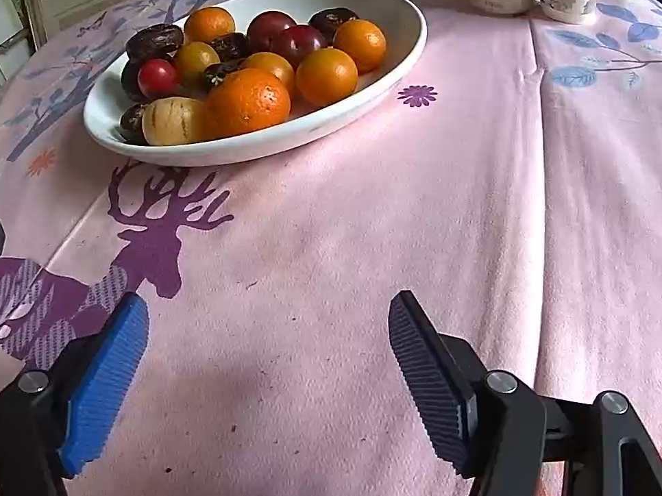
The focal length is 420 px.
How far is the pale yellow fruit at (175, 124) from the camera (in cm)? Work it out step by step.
Actual size: about 2.6 cm
Opposite edges: (172, 97), (178, 144)
Apparent size = sqrt((178 - 172)^2 + (144 - 97)^2) = 47 px
Distance = focal length * actual size / apparent size = 420 * 2.6 / 47 = 23.2 cm
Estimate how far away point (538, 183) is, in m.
0.174
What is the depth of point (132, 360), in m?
0.098
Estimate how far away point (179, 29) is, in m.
0.291
